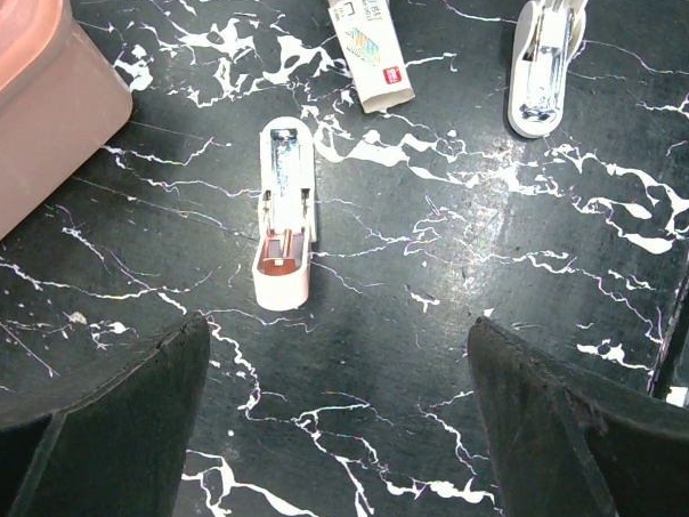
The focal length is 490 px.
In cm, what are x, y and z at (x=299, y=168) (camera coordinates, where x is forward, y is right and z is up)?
(25.1, -2.3, 4.6)

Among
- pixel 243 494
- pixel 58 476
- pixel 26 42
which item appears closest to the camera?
pixel 58 476

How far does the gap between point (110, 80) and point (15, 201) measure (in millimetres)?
74

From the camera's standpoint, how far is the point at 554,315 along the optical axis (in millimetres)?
266

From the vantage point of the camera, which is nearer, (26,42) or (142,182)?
(26,42)

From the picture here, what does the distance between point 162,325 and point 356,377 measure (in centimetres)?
10.7

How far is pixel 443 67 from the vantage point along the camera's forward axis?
268 mm

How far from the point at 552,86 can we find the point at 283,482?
252 mm

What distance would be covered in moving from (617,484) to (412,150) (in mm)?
218

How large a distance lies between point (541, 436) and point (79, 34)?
202 millimetres

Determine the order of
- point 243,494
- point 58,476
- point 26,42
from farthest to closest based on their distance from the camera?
point 243,494 > point 26,42 > point 58,476

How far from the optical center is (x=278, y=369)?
10.31 inches

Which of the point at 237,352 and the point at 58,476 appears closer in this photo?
the point at 58,476

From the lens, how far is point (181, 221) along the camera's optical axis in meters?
0.26

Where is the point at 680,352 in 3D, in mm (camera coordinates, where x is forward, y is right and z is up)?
(268, 185, -52)

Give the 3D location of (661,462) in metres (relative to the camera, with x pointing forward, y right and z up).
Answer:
(0.059, 0.038, -0.025)

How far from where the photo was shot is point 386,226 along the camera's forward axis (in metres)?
0.27

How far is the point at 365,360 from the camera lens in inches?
10.35

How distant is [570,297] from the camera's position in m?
0.27

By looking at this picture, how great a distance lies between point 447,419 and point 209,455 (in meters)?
0.13

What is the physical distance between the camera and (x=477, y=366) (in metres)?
0.14

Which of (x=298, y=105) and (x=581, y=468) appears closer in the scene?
(x=581, y=468)

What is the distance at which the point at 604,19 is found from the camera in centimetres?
27.1
